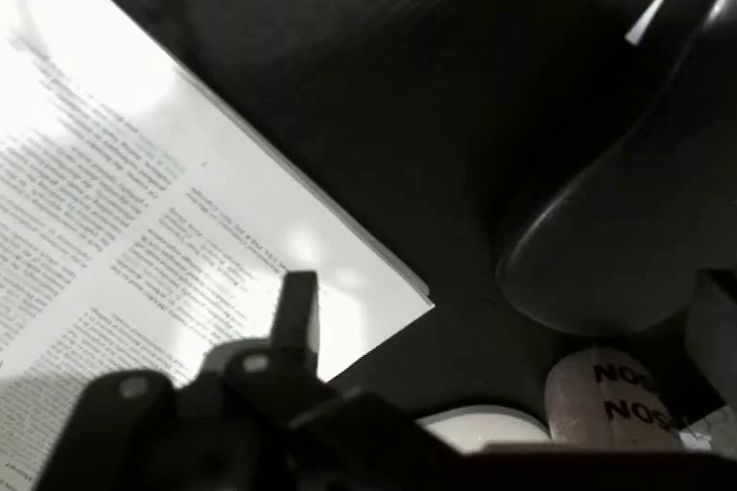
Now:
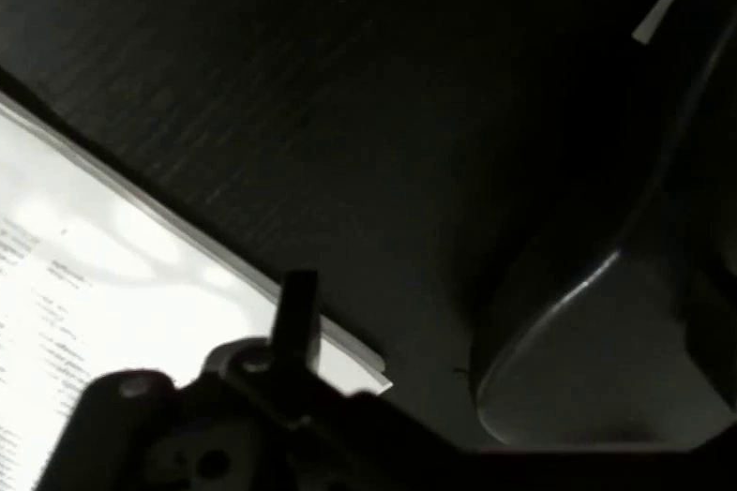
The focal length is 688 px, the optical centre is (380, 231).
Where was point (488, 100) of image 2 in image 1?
[520, 79]
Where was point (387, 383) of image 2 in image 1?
[431, 304]
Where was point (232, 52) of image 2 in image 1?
[340, 34]
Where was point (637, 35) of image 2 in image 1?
[628, 37]
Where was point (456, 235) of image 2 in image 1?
[491, 185]
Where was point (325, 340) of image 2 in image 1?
[387, 264]
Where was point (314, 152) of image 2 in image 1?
[391, 112]
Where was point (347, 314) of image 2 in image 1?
[404, 246]
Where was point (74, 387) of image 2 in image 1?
[190, 294]
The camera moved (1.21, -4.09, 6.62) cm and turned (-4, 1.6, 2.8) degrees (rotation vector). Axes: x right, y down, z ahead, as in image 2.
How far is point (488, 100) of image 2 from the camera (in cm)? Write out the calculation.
Match in image 1: (520, 79)
Lens distortion: small
Without the rotation = (520, 79) rotated by (4, -1.6, -2.8) degrees = (494, 22)
Parallax in y = 22 - 100 = -78 px
Pixels from centre = 22 - 231 = -209 px
Depth = (focal length × move down - pixels from centre × move ahead) / parallax = (688 × (-4.09) - (-209) × 6.62) / (-78) = (-2813.92 - (-1383.58)) / (-78) = -1430.34 / (-78) = 18.3 cm
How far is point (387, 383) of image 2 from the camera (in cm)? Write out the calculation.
Match in image 1: (431, 304)
Lens distortion: small
Without the rotation = (431, 304) rotated by (4, -1.6, -2.8) degrees = (414, 254)
Parallax in y = 254 - 383 = -129 px
Pixels from centre = 254 - 231 = 23 px
Depth = (focal length × move down - pixels from centre × move ahead) / parallax = (688 × (-4.09) - 23 × 6.62) / (-129) = (-2813.92 - 152.26) / (-129) = -2966.18 / (-129) = 23.0 cm
